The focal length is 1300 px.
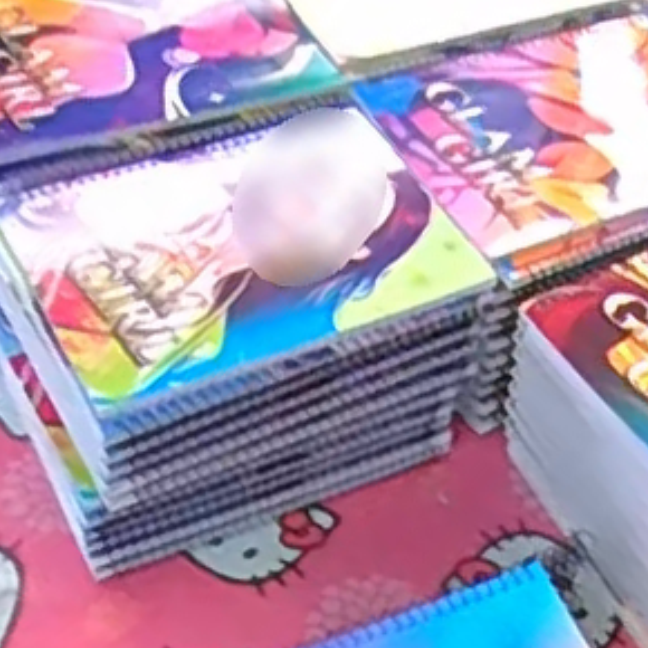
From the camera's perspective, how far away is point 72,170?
2.238 feet

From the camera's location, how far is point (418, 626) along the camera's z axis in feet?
1.753

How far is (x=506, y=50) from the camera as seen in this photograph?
2.491 feet

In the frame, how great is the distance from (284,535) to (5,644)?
0.145 meters

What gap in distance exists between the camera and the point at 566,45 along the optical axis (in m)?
0.767

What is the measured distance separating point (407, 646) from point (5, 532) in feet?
0.767

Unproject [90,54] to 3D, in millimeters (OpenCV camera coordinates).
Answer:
(-127, -147, 745)

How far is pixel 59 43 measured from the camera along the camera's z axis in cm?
75.5

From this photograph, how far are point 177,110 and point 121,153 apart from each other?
0.146 ft

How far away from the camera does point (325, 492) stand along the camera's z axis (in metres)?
0.672

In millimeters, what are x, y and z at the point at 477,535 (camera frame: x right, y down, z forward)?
(79, 109, 663)

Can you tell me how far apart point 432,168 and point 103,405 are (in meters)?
0.225

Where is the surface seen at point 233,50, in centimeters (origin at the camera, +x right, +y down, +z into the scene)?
(-4.9, -15.0, 74.2)

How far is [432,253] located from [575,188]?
0.317ft

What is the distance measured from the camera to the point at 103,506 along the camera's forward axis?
59.9 centimetres

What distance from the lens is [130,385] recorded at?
572 millimetres

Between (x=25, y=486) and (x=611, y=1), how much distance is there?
17.54 inches

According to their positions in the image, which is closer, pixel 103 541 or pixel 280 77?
pixel 103 541

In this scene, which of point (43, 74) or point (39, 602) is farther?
point (43, 74)

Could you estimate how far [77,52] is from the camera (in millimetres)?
745
